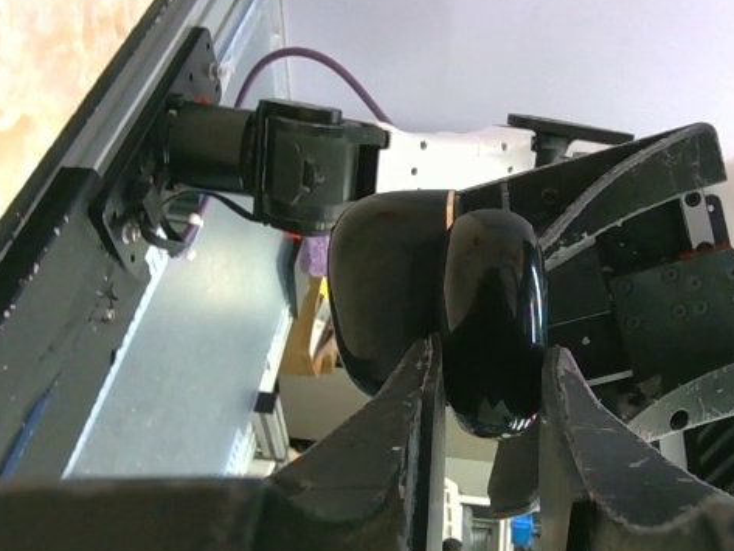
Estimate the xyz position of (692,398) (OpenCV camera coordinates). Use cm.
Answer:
(11.8, 4.5, 22.7)

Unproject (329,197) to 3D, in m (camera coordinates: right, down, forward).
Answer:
(-0.023, -0.052, 0.466)

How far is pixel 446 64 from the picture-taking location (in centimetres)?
77.8

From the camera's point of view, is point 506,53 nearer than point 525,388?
No

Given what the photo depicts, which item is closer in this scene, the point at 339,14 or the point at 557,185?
the point at 557,185

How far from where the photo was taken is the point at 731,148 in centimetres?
78.4

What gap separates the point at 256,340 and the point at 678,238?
2.258 ft

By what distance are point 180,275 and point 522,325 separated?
1.635 ft

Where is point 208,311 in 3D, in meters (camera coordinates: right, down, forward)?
(-0.145, 0.034, 0.670)

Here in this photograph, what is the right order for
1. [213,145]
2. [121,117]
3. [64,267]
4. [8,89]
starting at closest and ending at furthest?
[8,89], [64,267], [121,117], [213,145]

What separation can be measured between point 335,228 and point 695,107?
74.5 centimetres

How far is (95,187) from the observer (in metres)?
0.433

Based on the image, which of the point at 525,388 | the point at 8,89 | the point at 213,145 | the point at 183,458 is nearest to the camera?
the point at 525,388

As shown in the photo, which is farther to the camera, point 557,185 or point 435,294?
point 557,185

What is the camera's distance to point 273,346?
38.30 inches

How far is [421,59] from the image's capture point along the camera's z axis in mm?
781

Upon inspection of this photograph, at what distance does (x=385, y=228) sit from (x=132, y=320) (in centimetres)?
39.8

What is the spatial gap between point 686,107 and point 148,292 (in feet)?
2.043

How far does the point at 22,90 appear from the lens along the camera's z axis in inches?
14.03

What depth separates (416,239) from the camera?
5.58 inches

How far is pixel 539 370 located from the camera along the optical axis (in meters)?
0.132

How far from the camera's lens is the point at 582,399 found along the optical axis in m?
0.102

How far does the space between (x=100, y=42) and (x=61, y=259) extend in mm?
127
